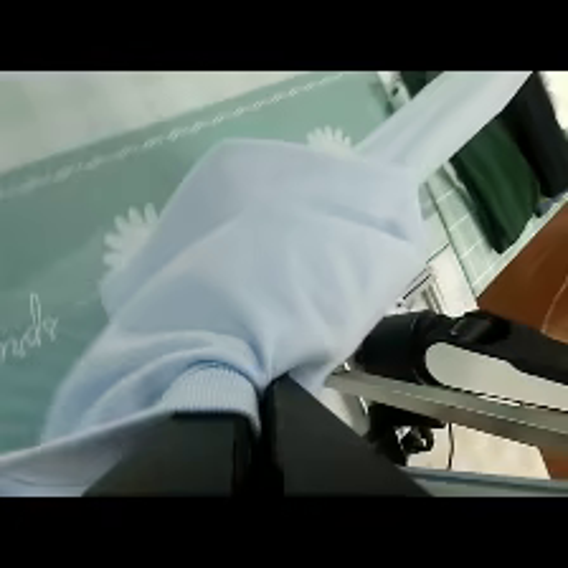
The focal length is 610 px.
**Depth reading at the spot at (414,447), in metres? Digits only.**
0.751

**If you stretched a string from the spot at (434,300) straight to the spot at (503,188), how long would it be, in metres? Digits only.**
0.281

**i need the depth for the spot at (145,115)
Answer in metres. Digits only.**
0.626

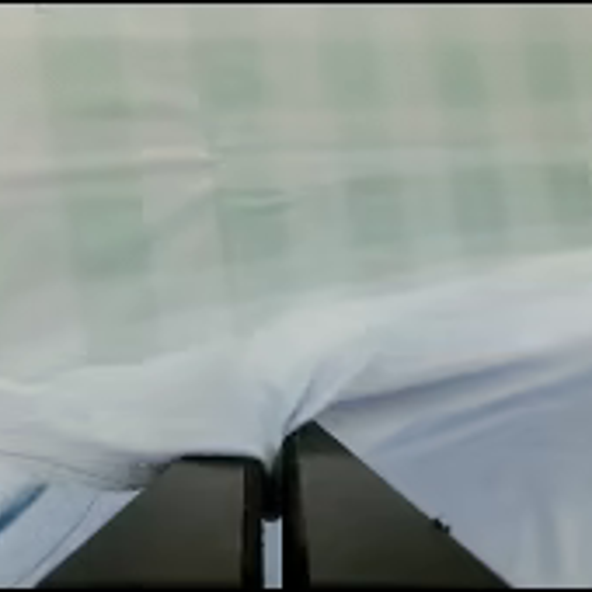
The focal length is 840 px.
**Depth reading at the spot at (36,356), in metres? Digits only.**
0.373

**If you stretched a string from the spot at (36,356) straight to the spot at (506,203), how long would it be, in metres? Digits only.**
0.300

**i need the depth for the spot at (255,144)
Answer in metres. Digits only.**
0.440

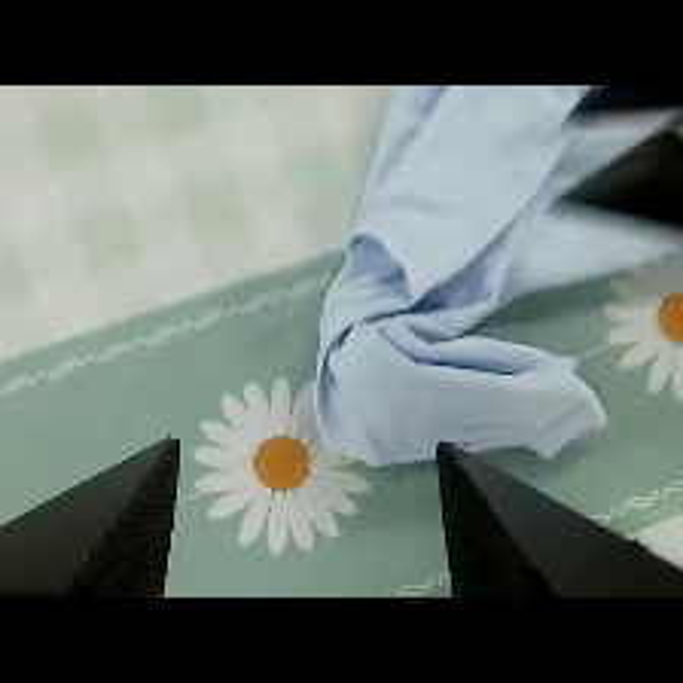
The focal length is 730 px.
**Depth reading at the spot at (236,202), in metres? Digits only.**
0.518

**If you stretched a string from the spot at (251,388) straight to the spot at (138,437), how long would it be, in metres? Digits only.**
0.082

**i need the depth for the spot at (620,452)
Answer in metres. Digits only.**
0.522

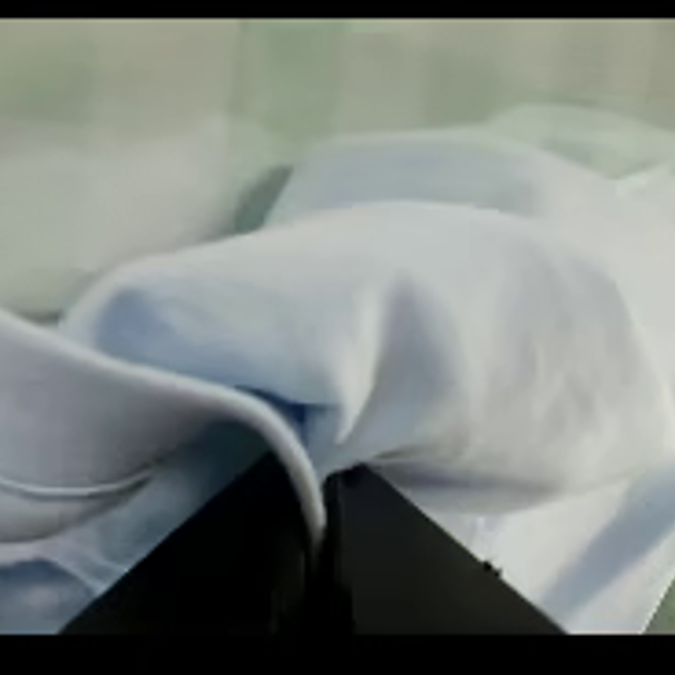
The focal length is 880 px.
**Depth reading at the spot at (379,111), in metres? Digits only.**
0.260

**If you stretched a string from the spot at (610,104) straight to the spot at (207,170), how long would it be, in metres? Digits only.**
0.215

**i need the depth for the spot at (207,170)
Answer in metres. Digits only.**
0.217

